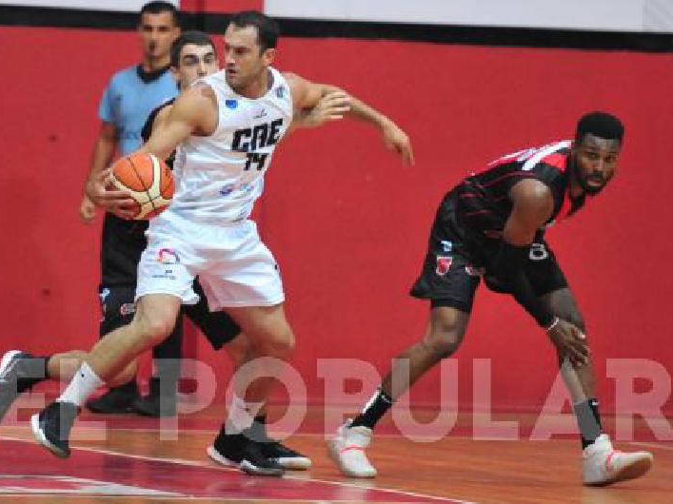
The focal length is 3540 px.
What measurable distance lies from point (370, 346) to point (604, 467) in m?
8.30

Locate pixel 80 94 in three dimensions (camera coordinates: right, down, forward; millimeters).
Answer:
(-1834, -1129, 25361)

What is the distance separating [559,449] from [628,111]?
489 cm

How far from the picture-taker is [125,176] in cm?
1563

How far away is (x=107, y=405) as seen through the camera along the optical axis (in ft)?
75.8

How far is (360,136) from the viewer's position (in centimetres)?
2591

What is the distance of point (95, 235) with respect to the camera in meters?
25.5

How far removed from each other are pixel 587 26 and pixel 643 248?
1716 mm

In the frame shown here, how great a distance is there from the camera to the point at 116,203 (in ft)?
51.3

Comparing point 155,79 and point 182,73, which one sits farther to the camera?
point 155,79

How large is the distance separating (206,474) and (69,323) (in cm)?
822

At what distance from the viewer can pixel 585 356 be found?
1801cm

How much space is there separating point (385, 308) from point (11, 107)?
3.15 meters

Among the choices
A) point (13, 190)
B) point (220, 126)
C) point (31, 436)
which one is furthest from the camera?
point (13, 190)

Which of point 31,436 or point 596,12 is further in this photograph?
point 596,12

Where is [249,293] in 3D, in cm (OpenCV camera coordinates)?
(-42, 20, 1717)

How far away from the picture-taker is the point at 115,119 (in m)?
23.3

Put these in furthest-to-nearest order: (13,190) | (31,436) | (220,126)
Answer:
1. (13,190)
2. (31,436)
3. (220,126)

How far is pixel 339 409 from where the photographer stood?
25.3 meters

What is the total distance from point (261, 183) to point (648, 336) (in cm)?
928

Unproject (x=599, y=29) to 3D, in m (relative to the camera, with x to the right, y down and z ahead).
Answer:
(1.94, -1.64, 26.08)

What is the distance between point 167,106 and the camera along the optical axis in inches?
688

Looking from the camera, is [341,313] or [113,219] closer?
[113,219]
